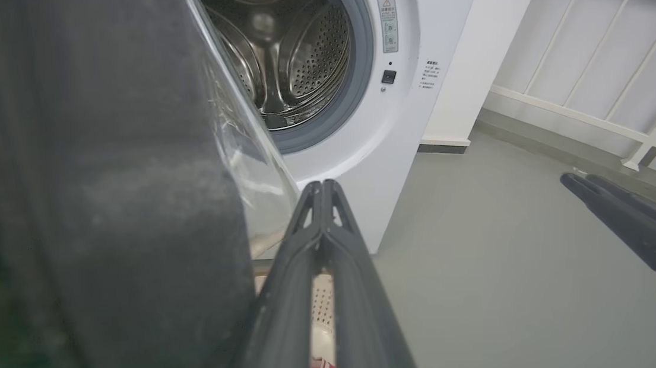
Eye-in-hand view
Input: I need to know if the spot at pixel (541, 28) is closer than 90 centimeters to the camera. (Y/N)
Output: N
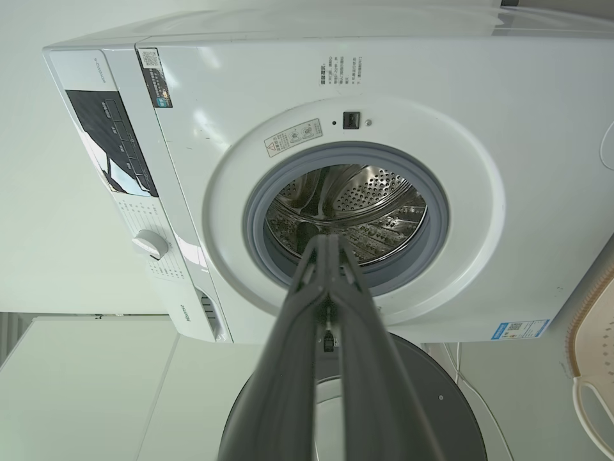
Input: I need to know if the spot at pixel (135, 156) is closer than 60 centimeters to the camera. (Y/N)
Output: Y
